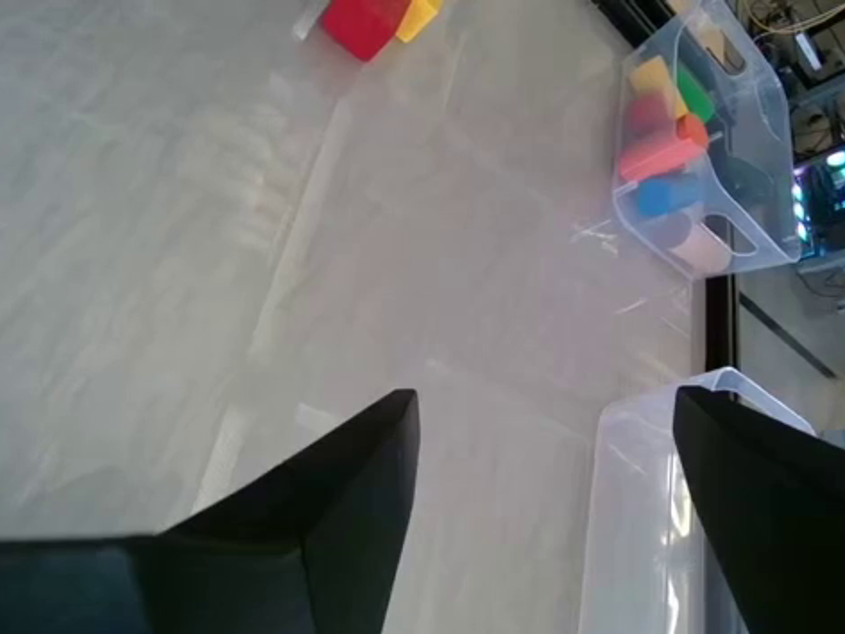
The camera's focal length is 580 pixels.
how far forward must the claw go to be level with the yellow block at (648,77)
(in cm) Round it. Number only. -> 40
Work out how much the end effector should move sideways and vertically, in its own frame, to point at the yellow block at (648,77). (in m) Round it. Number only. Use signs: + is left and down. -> [-0.11, -0.08]
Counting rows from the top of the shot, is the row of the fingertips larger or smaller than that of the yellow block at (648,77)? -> larger
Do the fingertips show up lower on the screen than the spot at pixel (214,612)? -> no
